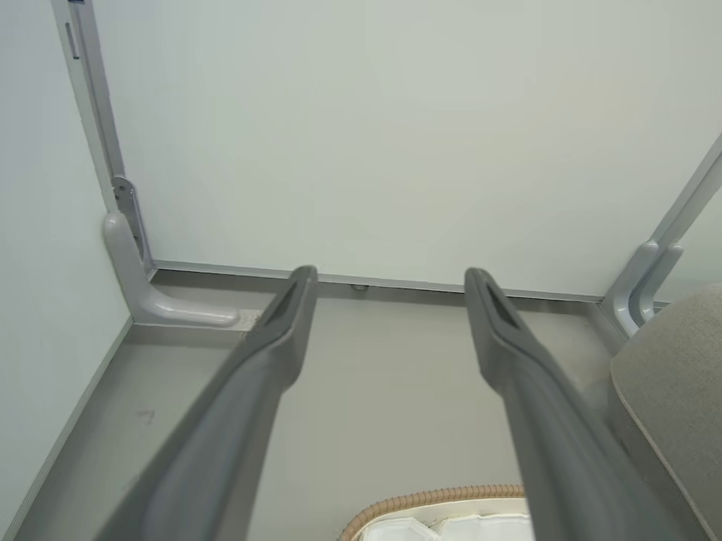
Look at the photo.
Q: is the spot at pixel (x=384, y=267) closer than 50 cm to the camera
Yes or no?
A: no
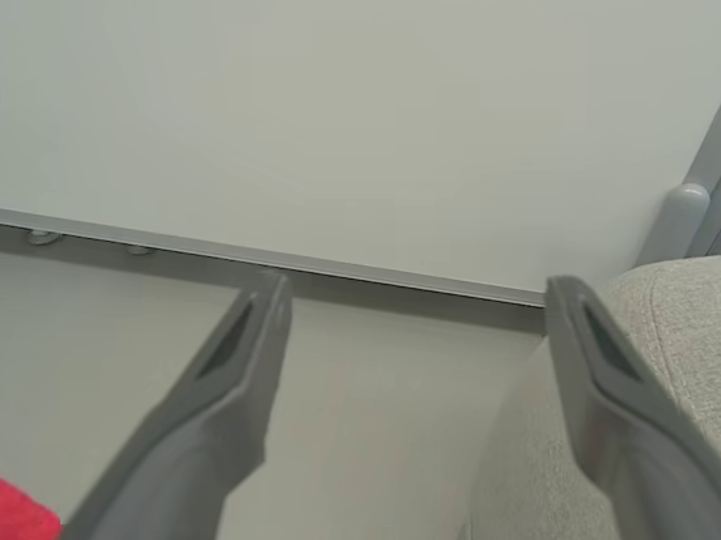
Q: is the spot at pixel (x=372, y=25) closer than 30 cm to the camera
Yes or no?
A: no
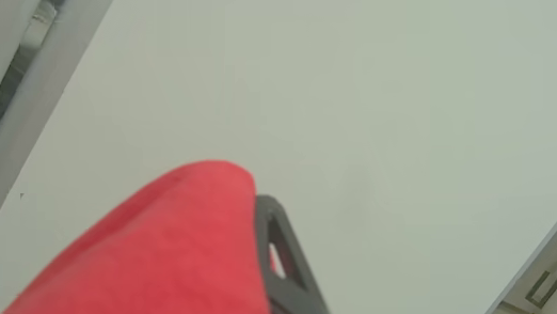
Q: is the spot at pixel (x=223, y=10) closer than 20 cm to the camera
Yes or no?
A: no
